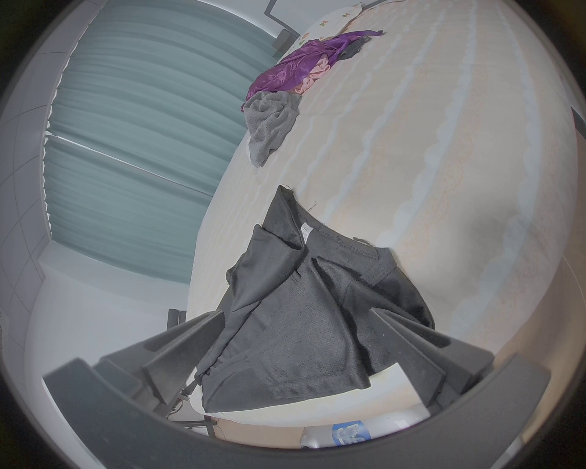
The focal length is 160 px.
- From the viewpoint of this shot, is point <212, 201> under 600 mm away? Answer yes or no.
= No.
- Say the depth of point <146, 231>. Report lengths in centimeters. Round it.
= 157
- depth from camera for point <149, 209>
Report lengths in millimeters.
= 1432
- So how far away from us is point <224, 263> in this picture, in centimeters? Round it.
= 42
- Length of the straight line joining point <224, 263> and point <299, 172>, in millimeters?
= 321
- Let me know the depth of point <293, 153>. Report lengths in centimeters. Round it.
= 28
